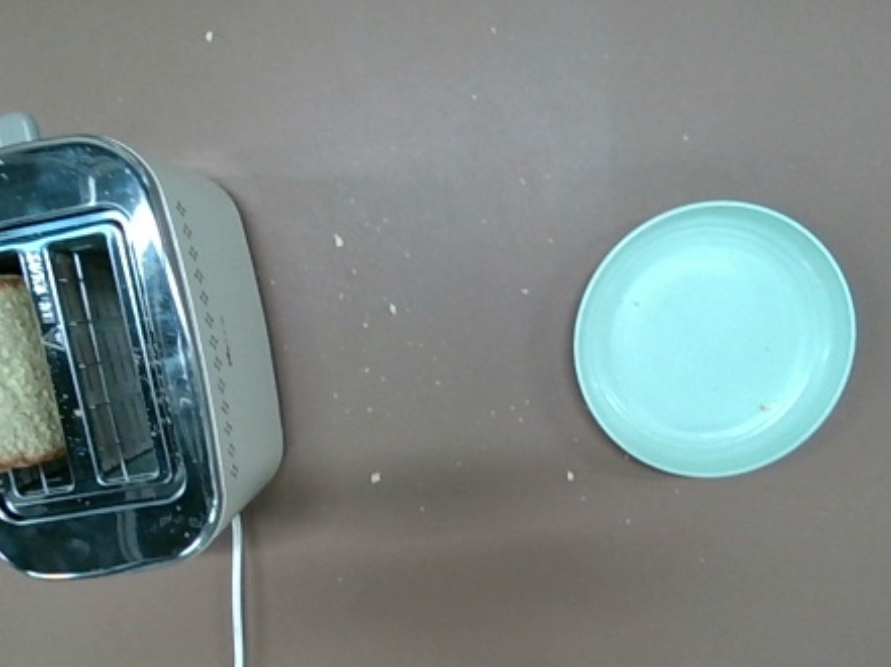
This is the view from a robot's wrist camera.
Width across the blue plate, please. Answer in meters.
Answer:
0.198 m
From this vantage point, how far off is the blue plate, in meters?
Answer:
0.577 m
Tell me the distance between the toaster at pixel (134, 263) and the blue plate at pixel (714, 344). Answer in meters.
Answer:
0.408 m
